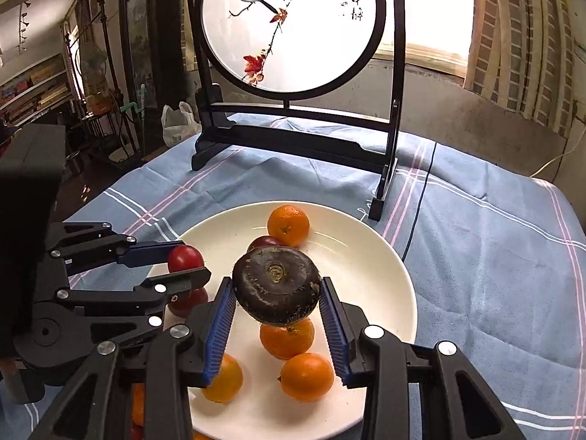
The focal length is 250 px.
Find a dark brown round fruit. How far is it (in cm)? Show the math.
Pixel: (276, 283)
Edges: (233, 287), (320, 285)
Span in the image = √((320 − 233)² + (287 − 285)²) = 87 px
True span ≈ 4.0 cm
Depth = focal length × true span / span in the image = 250 × 4.0 / 87 = 11.5 cm
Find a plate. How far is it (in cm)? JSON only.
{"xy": [383, 285], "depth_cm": 22.0}
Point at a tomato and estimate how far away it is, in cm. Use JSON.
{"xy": [185, 259], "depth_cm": 17.8}
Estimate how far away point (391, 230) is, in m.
0.30
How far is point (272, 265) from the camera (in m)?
0.12
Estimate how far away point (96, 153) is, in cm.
243.0
